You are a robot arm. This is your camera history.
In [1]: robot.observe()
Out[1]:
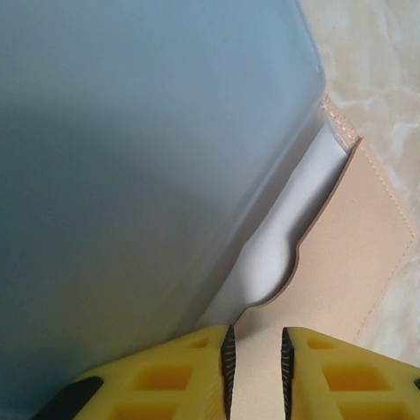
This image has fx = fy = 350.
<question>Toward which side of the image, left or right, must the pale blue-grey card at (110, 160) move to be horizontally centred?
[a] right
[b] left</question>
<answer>[a] right</answer>
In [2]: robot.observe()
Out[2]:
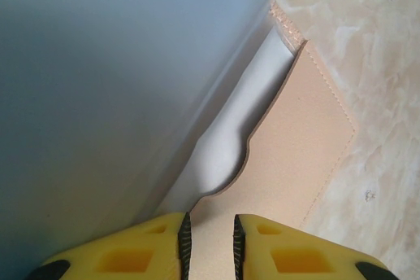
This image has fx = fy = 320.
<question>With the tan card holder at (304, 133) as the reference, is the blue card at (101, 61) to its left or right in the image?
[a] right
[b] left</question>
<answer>[b] left</answer>
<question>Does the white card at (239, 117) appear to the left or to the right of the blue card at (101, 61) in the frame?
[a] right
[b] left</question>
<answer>[a] right</answer>
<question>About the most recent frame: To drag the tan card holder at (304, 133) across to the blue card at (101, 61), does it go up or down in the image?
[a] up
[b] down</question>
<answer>[a] up</answer>
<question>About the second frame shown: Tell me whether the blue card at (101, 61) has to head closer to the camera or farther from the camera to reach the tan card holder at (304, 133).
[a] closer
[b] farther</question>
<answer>[b] farther</answer>
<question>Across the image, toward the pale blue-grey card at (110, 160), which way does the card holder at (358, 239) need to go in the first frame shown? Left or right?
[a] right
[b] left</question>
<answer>[b] left</answer>
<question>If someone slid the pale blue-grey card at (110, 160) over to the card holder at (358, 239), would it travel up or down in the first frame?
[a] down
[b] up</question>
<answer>[a] down</answer>
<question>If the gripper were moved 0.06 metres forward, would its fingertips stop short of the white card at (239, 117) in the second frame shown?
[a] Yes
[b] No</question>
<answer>[b] No</answer>
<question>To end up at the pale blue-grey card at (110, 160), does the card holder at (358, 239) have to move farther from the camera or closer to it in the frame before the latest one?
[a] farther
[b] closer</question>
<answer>[b] closer</answer>
